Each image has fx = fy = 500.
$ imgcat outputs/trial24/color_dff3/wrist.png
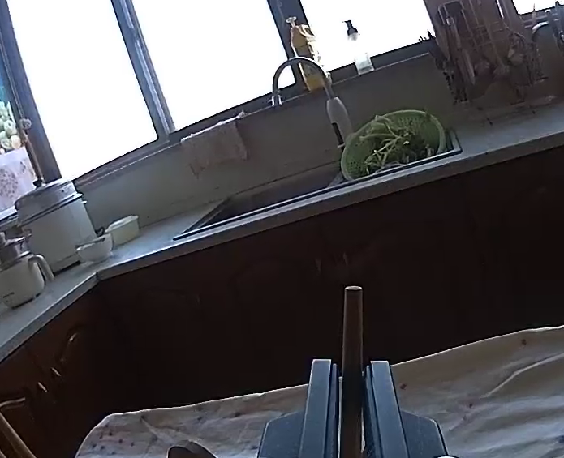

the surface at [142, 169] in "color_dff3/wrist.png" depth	197 centimetres
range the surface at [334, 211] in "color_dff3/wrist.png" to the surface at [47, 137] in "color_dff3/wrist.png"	174 centimetres
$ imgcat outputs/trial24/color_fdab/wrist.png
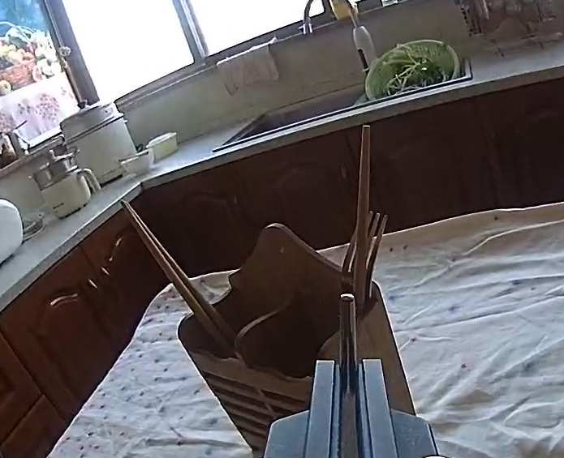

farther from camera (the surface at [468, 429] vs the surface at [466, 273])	the surface at [466, 273]
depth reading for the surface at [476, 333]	44 centimetres
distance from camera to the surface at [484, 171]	127 centimetres
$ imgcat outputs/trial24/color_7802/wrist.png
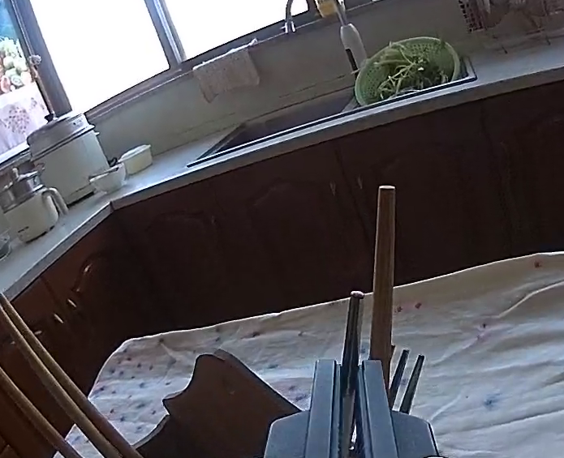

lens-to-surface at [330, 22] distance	158 centimetres
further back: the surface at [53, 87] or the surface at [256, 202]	the surface at [53, 87]
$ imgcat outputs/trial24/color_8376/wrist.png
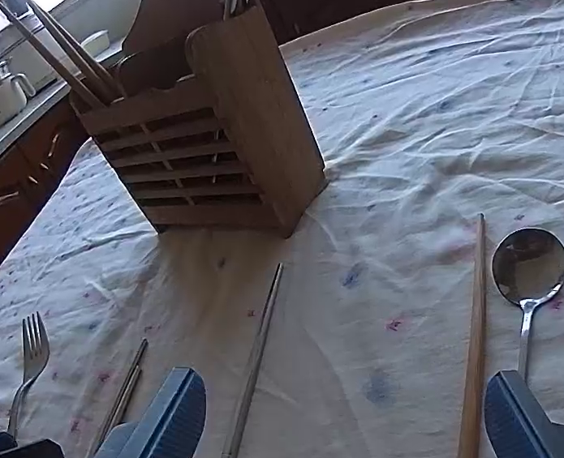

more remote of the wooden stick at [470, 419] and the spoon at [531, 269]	the spoon
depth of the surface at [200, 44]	26 centimetres
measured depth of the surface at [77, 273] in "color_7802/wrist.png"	131 centimetres
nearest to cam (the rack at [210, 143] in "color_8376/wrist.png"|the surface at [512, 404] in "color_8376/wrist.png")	the surface at [512, 404] in "color_8376/wrist.png"
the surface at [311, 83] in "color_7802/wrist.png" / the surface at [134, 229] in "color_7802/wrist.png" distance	77 centimetres
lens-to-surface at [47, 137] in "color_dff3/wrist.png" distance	227 centimetres
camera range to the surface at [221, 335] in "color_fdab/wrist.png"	38 centimetres
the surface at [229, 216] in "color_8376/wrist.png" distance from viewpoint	34 centimetres
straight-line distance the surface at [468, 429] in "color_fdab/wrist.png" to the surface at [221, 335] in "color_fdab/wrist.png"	21 centimetres
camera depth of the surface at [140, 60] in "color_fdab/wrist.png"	230 centimetres
